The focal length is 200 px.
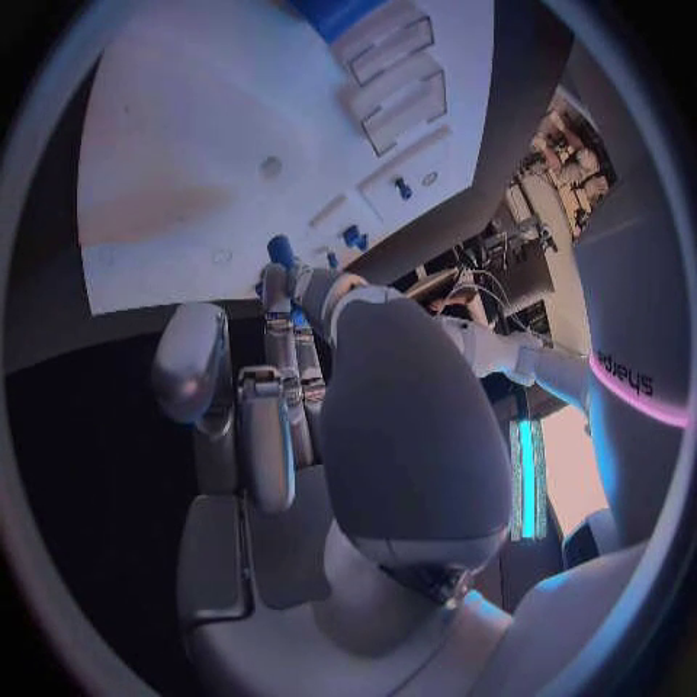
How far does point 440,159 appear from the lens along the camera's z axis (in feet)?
0.56

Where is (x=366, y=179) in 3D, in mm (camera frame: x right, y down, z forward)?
(24, -141, 173)

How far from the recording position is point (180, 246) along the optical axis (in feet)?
0.43

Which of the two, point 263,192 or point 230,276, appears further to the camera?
point 230,276

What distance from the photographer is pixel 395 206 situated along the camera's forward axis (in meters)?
0.24

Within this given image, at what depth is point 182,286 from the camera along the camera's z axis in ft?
0.59

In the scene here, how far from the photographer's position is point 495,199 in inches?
12.99

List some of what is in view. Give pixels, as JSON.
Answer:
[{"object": "white task board", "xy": [189, 160]}]

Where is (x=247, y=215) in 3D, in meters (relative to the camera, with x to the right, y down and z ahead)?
(-0.087, -0.097, 0.149)

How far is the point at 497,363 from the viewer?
366 millimetres

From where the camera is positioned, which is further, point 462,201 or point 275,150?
point 462,201

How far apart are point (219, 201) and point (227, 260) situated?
8.0cm

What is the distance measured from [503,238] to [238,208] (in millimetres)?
1531

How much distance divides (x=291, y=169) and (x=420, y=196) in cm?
19.3

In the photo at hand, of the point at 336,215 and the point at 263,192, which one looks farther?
the point at 336,215

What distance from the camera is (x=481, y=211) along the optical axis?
1.226ft

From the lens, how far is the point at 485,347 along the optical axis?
363 mm

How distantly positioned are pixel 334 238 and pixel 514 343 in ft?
1.52
